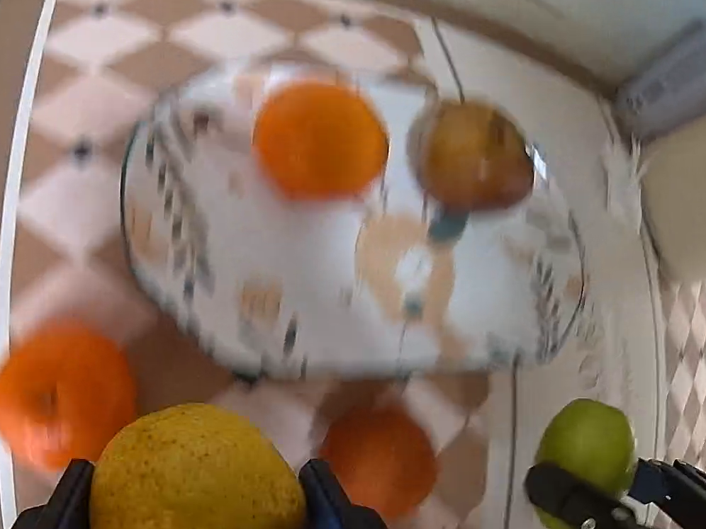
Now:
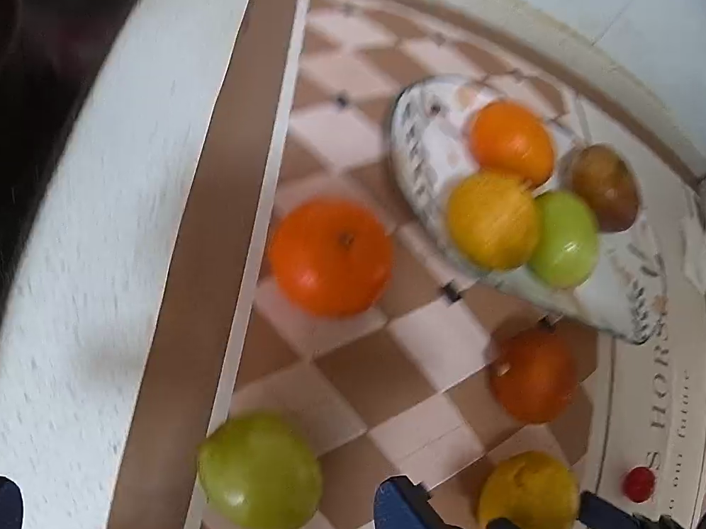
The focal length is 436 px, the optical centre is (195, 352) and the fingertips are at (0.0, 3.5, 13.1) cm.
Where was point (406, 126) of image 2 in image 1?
[154, 166]
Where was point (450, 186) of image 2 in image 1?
[233, 227]
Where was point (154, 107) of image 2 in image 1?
out of view
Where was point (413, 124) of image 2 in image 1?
[164, 161]
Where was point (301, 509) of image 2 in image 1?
out of view
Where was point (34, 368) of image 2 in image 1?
out of view
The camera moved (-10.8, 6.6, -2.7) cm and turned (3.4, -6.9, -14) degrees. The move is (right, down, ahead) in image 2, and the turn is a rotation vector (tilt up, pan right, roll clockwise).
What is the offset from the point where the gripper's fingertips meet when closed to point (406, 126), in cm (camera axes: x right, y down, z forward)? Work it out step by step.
In image 1: (154, 166)
Lens distortion: too large to triangulate
Depth by eye: about 22.4 cm
Right of the camera: about 13.2 cm
Down from the camera: about -14.3 cm
From the fingertips = (right, down, depth) - fingertips = (13.2, -14.3, 22.4) - (0.0, 3.5, 13.1) = (13.2, -17.8, 9.3) cm
Would the fingertips close on that exact spot? no
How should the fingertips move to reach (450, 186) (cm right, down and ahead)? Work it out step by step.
In image 1: (233, 227)
Lens distortion: too large to triangulate
Depth by eye: about 23.1 cm
Right of the camera: about 16.4 cm
Down from the camera: about -10.7 cm
From the fingertips = (right, down, depth) - fingertips = (16.4, -10.7, 23.1) - (0.0, 3.5, 13.1) = (16.4, -14.2, 10.0) cm
Would the fingertips close on that exact spot? no
